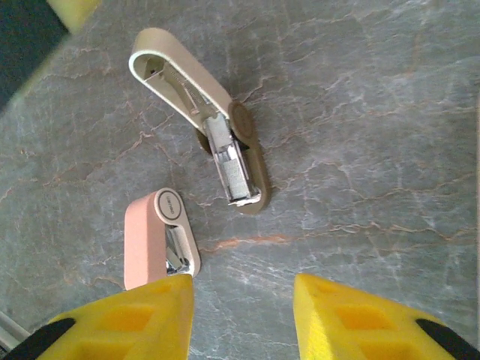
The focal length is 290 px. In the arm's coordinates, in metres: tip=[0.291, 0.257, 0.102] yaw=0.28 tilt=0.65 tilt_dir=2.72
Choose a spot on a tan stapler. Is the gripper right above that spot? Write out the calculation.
Tan stapler: pixel (160, 63)
Spot straight below the gripper: (318, 232)
Gap right in the image: about -0.055 m
Gap up in the image: about 0.086 m
Image right, in the arm's axes = (cos(yaw), sin(yaw)) = (cos(0.28), sin(0.28)) = (0.961, 0.276)
Image up, in the arm's axes = (-sin(yaw), cos(yaw)) = (-0.276, 0.961)
Move = gap right * image right + gap up * image up = -0.055 * (0.961, 0.276) + 0.086 * (-0.276, 0.961) = (-0.077, 0.067) m
Target = tip + move = (0.291, 0.257) + (-0.077, 0.067) = (0.214, 0.324) m
Length of the move = sqrt((-0.077)^2 + 0.067^2) = 0.102 m
Lined up (within 0.02 m)? 0.102 >= 0.02, so no
